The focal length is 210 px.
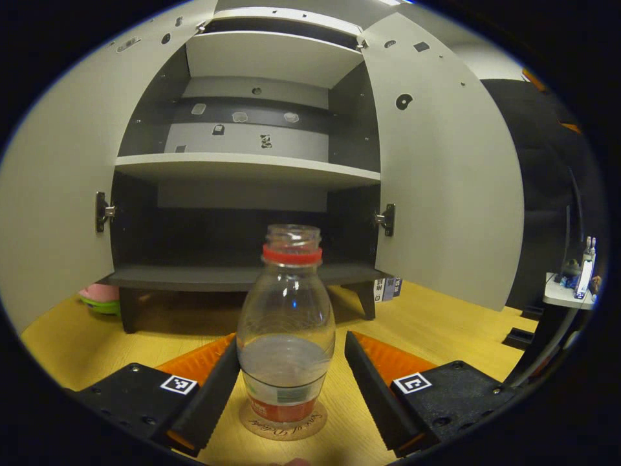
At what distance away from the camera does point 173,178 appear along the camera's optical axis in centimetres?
34.8

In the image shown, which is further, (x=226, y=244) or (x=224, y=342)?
(x=226, y=244)

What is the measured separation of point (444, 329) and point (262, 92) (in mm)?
873

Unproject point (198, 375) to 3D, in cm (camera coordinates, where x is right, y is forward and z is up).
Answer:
(-5.5, 7.0, -8.3)

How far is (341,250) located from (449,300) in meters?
0.372

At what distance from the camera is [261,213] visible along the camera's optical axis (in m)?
0.532

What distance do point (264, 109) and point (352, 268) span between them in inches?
21.93

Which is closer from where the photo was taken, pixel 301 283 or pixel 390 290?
pixel 301 283

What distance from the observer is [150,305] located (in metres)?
0.314

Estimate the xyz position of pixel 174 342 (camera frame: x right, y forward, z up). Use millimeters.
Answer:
(-216, 235, -201)

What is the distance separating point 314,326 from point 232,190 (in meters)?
0.472

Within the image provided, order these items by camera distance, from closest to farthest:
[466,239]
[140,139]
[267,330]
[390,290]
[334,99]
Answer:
[267,330] → [466,239] → [140,139] → [390,290] → [334,99]

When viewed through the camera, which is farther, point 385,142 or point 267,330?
point 385,142

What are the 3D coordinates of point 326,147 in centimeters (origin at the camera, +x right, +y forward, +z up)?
(5.3, 60.1, 30.6)

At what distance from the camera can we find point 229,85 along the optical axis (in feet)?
1.489

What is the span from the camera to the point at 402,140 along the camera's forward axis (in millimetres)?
303

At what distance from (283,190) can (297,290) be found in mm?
469

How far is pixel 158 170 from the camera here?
0.266 meters

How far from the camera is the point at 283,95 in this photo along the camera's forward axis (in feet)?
1.717

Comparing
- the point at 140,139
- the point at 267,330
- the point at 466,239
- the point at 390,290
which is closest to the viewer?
the point at 267,330

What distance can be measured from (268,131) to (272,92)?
17.7cm

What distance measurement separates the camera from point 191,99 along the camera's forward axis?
0.419 meters

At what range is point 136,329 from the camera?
0.751ft
